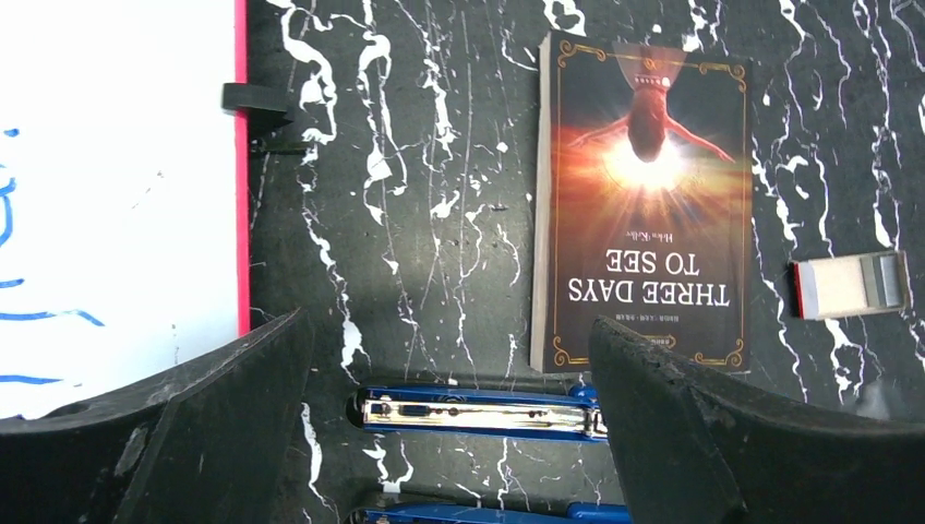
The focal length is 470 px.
Given the gripper's current pointing direction, how far ahead of the fingertips is the dark book?
15.9 centimeters
distance left right from fingers to the dark book?
Right 12.3 centimeters
